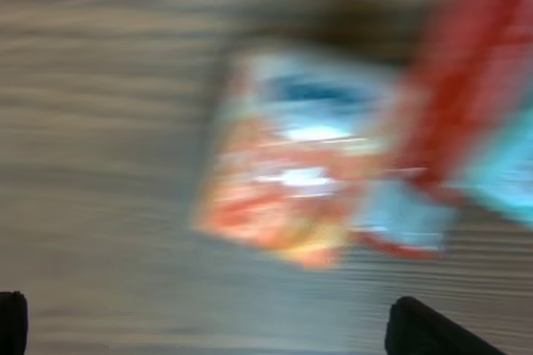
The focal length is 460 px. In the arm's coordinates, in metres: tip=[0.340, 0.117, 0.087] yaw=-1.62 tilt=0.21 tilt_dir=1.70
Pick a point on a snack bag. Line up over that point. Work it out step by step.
Snack bag: pixel (312, 105)
Spot straight below the gripper: (255, 156)
Offset right in the picture ~ 0.018 m
Offset up in the picture ~ 0.021 m
Picture right, in the arm's axes = (cos(yaw), sin(yaw)) = (cos(-1.62), sin(-1.62)) = (-0.049, -0.999)
Picture up, in the arm's axes = (-sin(yaw), cos(yaw)) = (0.999, -0.049)
Move = offset right * picture right + offset up * picture up = 0.018 * (-0.049, -0.999) + 0.021 * (0.999, -0.049) = (0.020, -0.019) m
New position = tip + move = (0.340, 0.117) + (0.020, -0.019) = (0.360, 0.098) m
Distance to move = sqrt(0.020**2 + (-0.019)**2) = 0.028 m
Lined up to begin with (within 0.02 m)? 0.028 >= 0.02, so no
